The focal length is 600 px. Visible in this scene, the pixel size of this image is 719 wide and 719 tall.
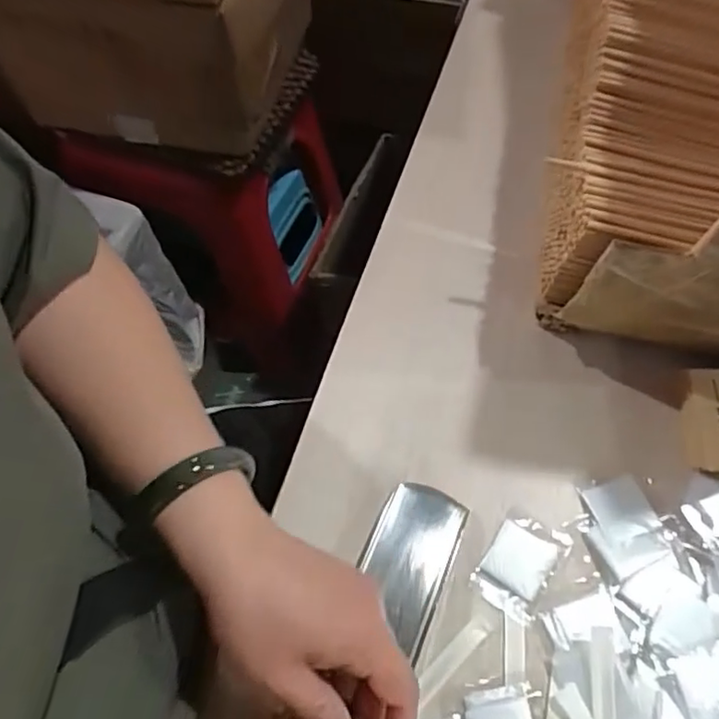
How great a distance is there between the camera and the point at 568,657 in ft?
1.202

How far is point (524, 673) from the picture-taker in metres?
0.367

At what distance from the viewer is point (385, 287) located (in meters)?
0.507

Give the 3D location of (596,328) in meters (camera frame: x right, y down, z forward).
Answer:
(0.183, -0.024, 0.439)

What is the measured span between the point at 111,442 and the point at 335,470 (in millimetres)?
160

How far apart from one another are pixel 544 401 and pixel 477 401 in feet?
0.168

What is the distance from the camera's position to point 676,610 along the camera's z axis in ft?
1.198

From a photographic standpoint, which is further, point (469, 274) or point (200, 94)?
point (200, 94)

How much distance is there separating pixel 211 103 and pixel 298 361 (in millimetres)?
434

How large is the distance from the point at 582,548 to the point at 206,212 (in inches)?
26.16

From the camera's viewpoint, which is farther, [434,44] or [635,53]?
[434,44]

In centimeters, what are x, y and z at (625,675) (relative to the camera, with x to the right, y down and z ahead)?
(16.1, 18.9, 35.4)

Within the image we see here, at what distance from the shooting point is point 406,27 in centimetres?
86.2

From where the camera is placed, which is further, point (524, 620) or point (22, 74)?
point (22, 74)

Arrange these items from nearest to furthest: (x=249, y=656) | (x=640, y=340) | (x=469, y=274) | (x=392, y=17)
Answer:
1. (x=249, y=656)
2. (x=640, y=340)
3. (x=469, y=274)
4. (x=392, y=17)

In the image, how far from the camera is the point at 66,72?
715mm

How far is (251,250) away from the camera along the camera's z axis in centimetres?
88.9

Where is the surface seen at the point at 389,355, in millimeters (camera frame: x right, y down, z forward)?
(26, -4, 476)

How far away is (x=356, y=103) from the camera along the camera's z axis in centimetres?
114.6

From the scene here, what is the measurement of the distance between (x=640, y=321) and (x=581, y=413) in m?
0.082

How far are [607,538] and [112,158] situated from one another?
29.61 inches

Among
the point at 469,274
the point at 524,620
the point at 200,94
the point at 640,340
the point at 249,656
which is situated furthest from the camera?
the point at 200,94

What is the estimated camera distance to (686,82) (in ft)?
1.332
